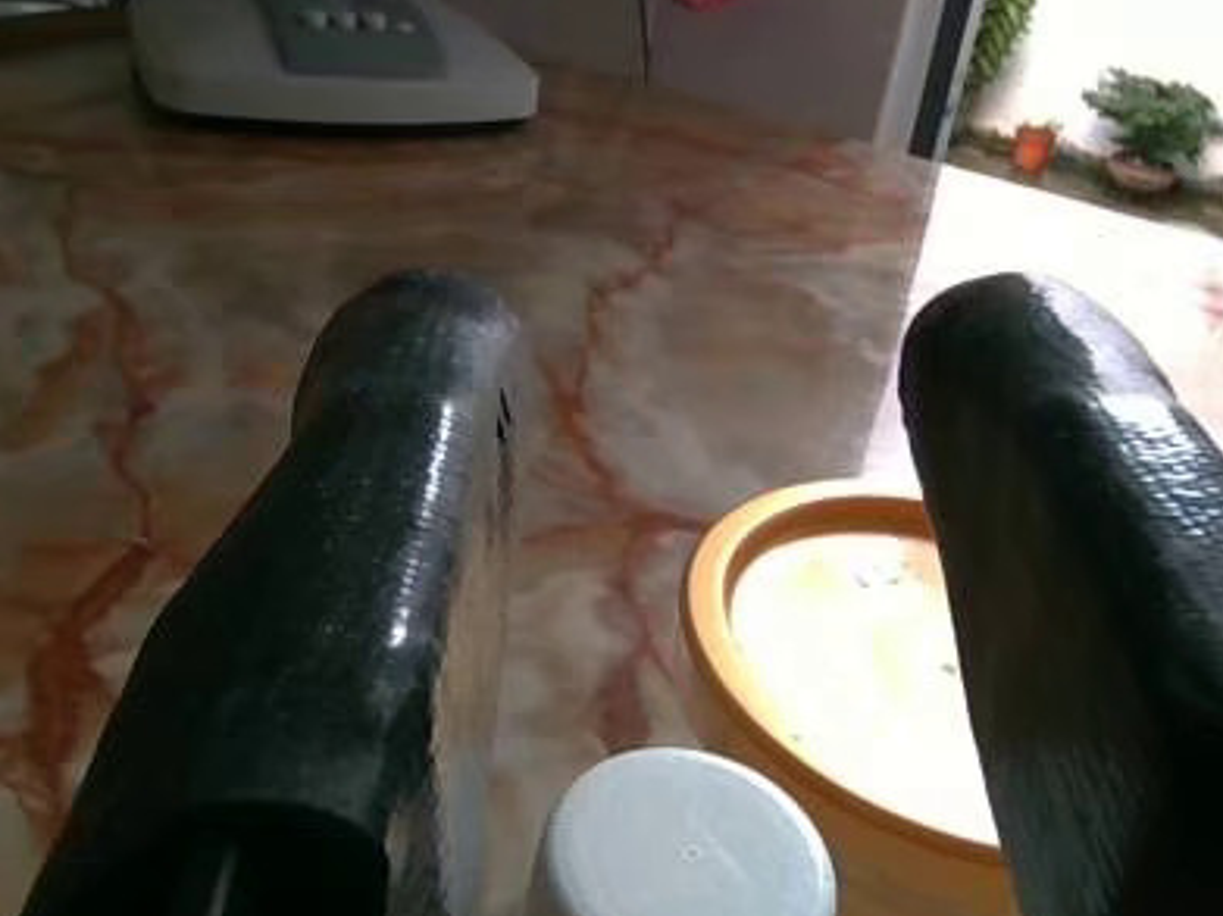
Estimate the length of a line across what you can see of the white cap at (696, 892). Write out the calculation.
True size ≈ 2.9 cm
Edges: (527, 892), (833, 892)
Apparent size = 833 - 527 = 306 px
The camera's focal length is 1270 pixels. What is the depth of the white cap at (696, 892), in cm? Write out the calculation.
Distance from the camera = focal length * true size / apparent size = 1270 * 2.9 / 306 = 12.0 cm
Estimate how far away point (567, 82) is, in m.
0.932
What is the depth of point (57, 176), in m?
0.619
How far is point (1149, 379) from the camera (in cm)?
8.4
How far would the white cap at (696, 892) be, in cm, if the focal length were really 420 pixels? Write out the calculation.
Distance from the camera = focal length * true size / apparent size = 420 * 2.9 / 306 = 4.0 cm
